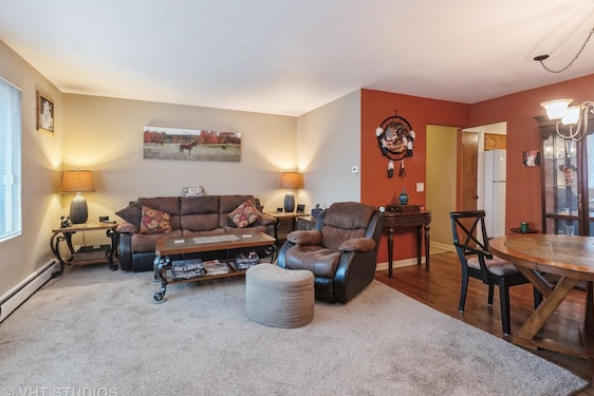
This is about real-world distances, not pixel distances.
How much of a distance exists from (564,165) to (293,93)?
357 cm

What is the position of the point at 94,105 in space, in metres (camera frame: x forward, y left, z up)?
(4.80, 3.06, 1.41)

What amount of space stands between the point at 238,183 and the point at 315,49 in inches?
126

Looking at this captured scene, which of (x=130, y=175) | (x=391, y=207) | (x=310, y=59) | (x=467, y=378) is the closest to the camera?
(x=467, y=378)

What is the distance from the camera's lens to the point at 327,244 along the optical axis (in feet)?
12.3

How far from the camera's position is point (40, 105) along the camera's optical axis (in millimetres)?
3798

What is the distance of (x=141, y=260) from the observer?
13.6ft

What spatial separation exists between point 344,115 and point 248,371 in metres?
3.55

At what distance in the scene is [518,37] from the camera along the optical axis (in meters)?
2.64

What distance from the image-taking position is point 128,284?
3.70 meters

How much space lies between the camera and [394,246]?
442 centimetres

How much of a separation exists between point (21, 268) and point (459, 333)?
421cm

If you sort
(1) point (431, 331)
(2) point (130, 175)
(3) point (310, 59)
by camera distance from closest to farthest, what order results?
1. (1) point (431, 331)
2. (3) point (310, 59)
3. (2) point (130, 175)

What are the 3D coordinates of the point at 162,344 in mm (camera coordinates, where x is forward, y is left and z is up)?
(2358, 987, -1077)

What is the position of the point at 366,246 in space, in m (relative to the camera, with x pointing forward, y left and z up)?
(3.10, -0.69, -0.48)

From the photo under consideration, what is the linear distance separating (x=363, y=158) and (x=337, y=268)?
176 cm

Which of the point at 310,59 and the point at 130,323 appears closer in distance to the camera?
the point at 130,323

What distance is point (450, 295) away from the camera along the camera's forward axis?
3334 millimetres

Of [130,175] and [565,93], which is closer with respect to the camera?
[565,93]

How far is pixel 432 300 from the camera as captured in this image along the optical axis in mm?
3200

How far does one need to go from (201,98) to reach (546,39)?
4.30 meters

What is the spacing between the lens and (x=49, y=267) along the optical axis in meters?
3.94

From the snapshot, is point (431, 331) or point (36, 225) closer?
point (431, 331)
